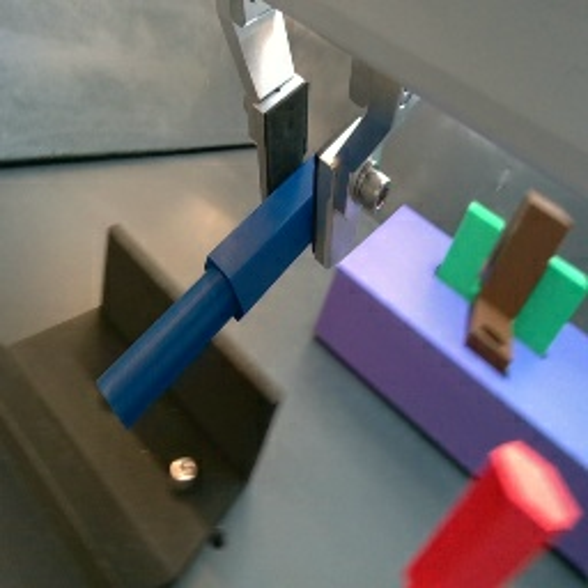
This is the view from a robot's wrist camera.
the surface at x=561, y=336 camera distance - 35.6 centimeters
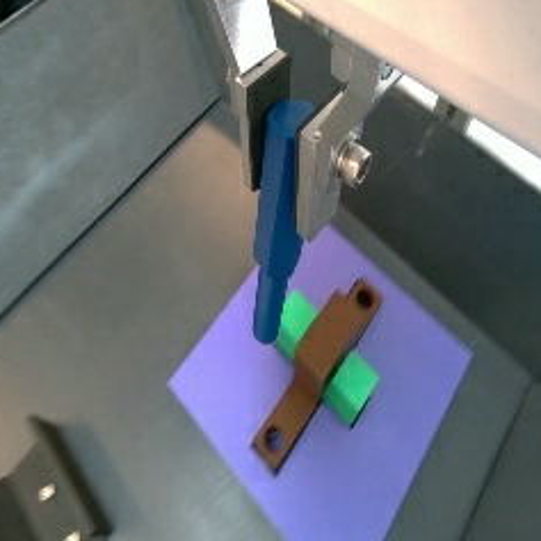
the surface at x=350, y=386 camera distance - 31.5 centimeters
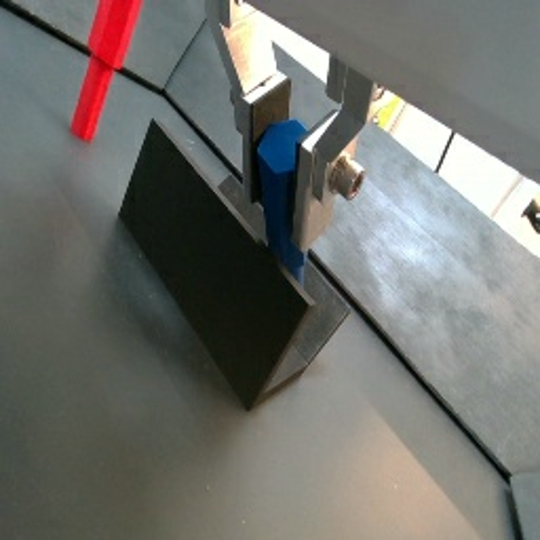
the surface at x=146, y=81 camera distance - 46.9 centimeters
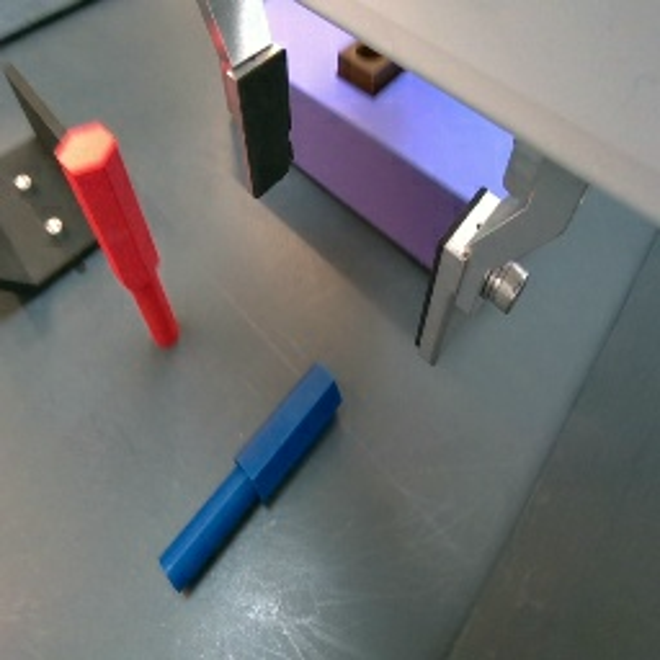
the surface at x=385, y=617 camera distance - 17.3 centimeters
